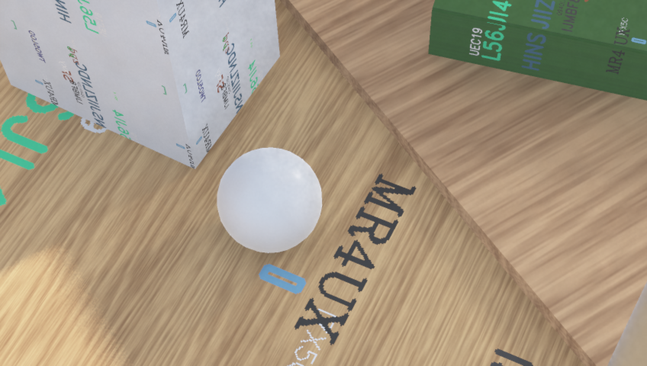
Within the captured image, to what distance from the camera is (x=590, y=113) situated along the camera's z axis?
431 millimetres

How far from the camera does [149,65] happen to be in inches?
15.10

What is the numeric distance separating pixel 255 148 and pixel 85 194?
0.235ft

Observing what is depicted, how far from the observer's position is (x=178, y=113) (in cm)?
40.0

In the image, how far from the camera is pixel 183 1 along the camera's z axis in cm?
36.4

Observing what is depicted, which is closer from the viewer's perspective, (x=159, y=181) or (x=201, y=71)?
(x=201, y=71)

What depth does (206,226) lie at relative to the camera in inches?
16.31

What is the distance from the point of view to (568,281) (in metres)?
0.39

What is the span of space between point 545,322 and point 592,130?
87 millimetres

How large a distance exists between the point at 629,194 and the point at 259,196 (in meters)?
0.15

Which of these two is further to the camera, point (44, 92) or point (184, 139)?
point (44, 92)

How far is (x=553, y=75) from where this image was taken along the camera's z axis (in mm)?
439

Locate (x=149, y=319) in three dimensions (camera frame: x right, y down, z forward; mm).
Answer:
(-65, 51, 392)

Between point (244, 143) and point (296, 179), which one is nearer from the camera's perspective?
point (296, 179)

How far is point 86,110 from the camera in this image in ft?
1.44

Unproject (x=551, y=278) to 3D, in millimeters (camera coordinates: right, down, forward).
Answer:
(84, 36, 388)

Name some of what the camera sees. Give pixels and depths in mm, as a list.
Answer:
- ball (269,200): 377 mm

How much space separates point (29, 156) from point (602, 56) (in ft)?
0.78
